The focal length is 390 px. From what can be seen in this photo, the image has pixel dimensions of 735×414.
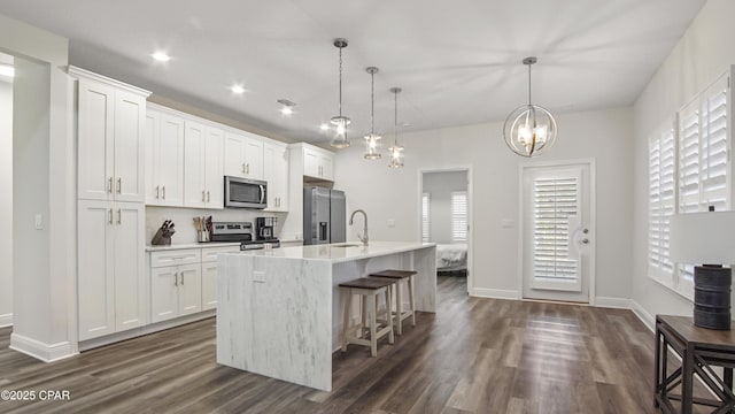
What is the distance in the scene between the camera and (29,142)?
10.5ft

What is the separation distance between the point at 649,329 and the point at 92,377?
494cm

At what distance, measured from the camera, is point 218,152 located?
481cm

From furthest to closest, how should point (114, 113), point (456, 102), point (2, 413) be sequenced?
point (456, 102) > point (114, 113) > point (2, 413)

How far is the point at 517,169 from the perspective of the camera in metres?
5.54

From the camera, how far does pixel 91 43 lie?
3.17 meters

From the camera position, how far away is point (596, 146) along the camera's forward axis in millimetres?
5109

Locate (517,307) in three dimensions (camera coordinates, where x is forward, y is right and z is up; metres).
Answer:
(4.98, 1.92, -1.29)

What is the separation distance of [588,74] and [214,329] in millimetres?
4545

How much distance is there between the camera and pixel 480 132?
5.81 m

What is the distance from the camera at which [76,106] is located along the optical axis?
10.6ft

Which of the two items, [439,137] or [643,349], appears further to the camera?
[439,137]

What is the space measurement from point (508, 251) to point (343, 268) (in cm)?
307

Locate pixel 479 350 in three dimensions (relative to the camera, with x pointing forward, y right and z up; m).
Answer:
(3.32, 0.96, -1.22)

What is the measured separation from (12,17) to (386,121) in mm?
4033

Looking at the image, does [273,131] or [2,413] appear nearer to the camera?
[2,413]

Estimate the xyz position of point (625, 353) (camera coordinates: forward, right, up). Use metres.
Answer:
(3.24, 2.15, -1.22)

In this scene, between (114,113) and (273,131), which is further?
(273,131)

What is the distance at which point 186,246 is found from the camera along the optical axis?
4.15 m

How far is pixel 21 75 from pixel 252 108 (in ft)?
7.35

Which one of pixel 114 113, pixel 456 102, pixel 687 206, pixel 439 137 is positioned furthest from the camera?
pixel 439 137

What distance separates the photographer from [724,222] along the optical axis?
5.90 feet

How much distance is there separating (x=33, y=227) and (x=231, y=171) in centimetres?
217
